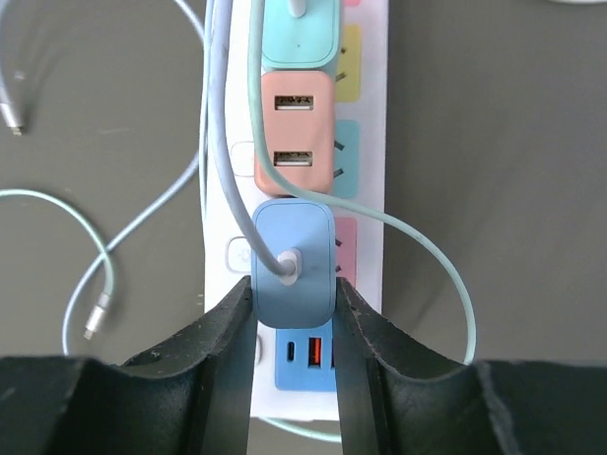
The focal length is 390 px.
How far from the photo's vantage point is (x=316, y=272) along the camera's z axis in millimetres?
120

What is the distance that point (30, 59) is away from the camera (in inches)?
9.31

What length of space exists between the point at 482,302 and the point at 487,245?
31 millimetres

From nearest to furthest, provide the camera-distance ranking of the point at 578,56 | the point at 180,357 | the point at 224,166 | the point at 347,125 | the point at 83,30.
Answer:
the point at 180,357
the point at 224,166
the point at 347,125
the point at 578,56
the point at 83,30

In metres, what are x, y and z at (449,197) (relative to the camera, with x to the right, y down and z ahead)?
(0.076, -0.016, 0.201)

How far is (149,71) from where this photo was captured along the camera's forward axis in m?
0.22

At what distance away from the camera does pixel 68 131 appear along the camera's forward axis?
0.24 m

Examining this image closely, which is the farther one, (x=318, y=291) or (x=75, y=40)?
(x=75, y=40)

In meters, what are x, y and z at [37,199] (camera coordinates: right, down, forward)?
(-0.168, -0.018, 0.243)

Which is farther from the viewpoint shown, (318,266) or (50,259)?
(50,259)

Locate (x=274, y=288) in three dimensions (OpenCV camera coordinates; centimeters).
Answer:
(-0.9, 1.9, 12.0)

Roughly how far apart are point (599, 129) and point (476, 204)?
0.07 metres

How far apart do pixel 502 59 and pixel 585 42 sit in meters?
0.04

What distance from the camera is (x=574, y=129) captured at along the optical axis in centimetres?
18.9

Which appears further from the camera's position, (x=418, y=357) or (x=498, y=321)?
(x=498, y=321)

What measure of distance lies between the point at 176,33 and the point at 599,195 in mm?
240

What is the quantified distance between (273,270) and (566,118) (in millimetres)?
171

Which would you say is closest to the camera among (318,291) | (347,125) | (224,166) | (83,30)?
(224,166)

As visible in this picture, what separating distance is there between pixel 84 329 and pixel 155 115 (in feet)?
0.47

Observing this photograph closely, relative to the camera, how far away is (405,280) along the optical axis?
20.8 centimetres

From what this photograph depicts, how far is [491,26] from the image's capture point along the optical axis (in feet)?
0.63

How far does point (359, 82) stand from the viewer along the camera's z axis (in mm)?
159

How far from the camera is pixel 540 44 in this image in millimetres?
188
